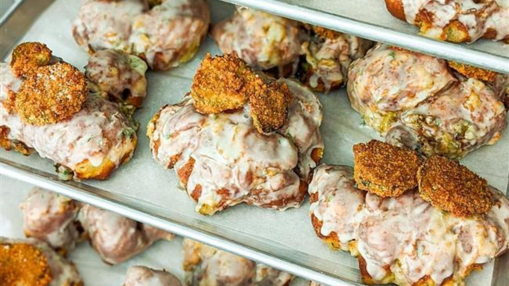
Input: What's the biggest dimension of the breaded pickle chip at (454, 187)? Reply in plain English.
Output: That's around 53 millimeters.
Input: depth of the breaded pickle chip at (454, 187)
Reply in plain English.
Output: Roughly 681 millimeters.
